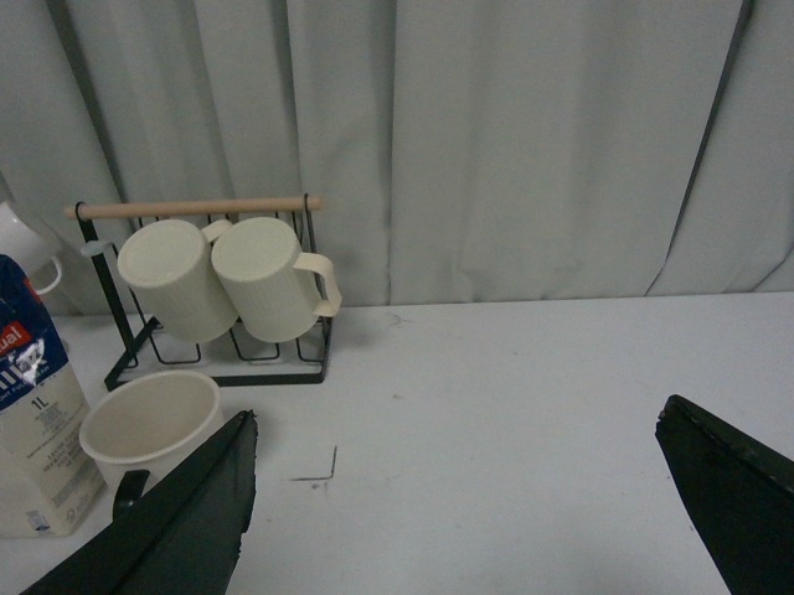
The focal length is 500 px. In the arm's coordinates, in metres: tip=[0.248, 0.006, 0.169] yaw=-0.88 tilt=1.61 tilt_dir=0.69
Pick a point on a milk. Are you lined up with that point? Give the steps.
Milk: at (36, 423)
Going straight down, the gripper lands: below the image
Offset right in the image ≈ -0.252 m
Offset up in the image ≈ 0.169 m
Image right, in the arm's axes = (cos(yaw), sin(yaw)) = (cos(-0.88), sin(-0.88)) = (0.637, -0.771)
Image up, in the arm's axes = (-sin(yaw), cos(yaw)) = (0.771, 0.637)
Move = offset right × image right + offset up × image up = -0.252 × (0.637, -0.771) + 0.169 × (0.771, 0.637) = (-0.030, 0.302) m
New position = tip + move = (0.248, 0.006) + (-0.030, 0.302) = (0.218, 0.308) m
Distance to move = √((-0.030)² + 0.302²) = 0.303 m
Lined up (within 0.02 m)? 0.303 ≥ 0.02, so no
